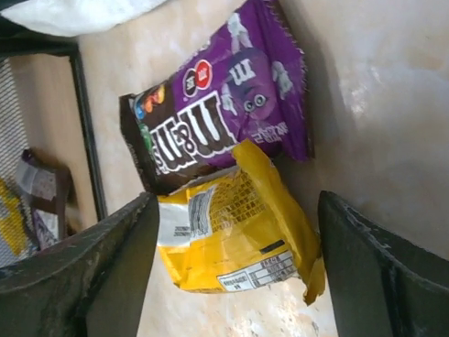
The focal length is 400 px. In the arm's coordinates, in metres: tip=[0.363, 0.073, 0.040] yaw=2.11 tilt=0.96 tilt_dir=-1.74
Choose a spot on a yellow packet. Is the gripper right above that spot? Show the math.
Yellow packet: at (245, 240)
Spot straight below the gripper: (238, 201)
Error right in the picture ≈ 0.010 m
Error up in the picture ≈ -0.010 m
Picture right, in the arm's axes = (cos(yaw), sin(yaw)) = (cos(2.11), sin(2.11)) = (-0.513, 0.858)
Picture up, in the arm's axes = (-sin(yaw), cos(yaw)) = (-0.858, -0.513)
Move = error right · picture right + error up · picture up = 0.010 · (-0.513, 0.858) + (-0.010) · (-0.858, -0.513) = (0.003, 0.014) m
Target = tip + move = (0.363, 0.073) + (0.003, 0.014) = (0.366, 0.087) m
Distance to move = √(0.003² + 0.014²) = 0.014 m
Lined up (within 0.02 m)? 0.014 < 0.02, so yes
